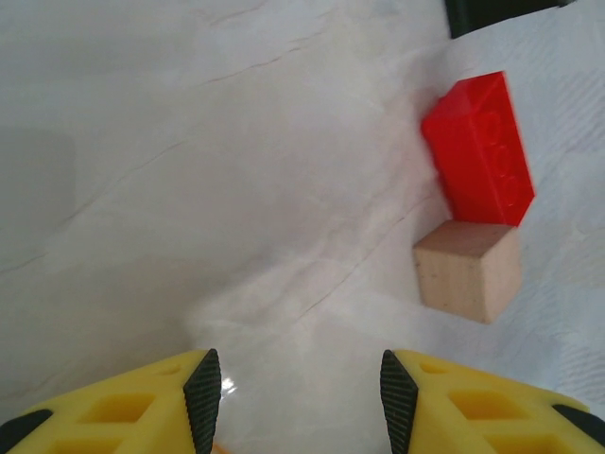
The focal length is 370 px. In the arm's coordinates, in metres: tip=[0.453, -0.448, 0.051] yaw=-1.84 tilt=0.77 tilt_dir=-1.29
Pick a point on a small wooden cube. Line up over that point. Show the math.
Small wooden cube: at (468, 270)
Going straight down, the gripper lands at: (249, 341)
Offset right in the image ≈ 0.080 m
Offset up in the image ≈ 0.015 m
Image right, in the arm's axes = (cos(yaw), sin(yaw)) = (cos(-1.84), sin(-1.84)) = (-0.266, -0.964)
Image up, in the arm's axes = (-sin(yaw), cos(yaw)) = (0.964, -0.266)
Move = offset right × image right + offset up × image up = 0.080 × (-0.266, -0.964) + 0.015 × (0.964, -0.266) = (-0.007, -0.081) m
New position = tip + move = (0.453, -0.448) + (-0.007, -0.081) = (0.446, -0.529) m
Length of the move = √((-0.007)² + (-0.081)²) = 0.081 m
Lined up to begin with (within 0.02 m)? 0.081 ≥ 0.02, so no
